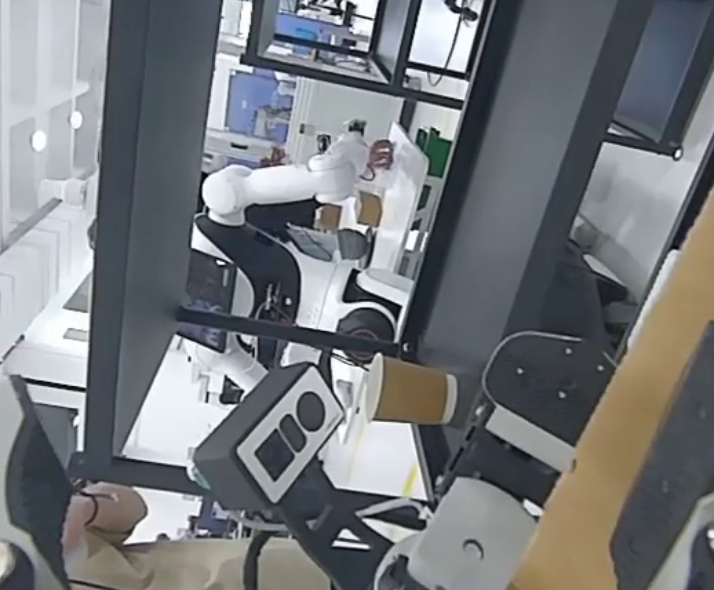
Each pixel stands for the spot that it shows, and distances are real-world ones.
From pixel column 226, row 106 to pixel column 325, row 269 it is 7.2 feet.
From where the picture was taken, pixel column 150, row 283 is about 2.0 feet away.
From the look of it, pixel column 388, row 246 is 5.7 feet from the camera.
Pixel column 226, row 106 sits 11.7 feet from the camera.
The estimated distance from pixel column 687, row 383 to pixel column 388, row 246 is 5.4 feet.
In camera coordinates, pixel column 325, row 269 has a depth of 5.4 feet.
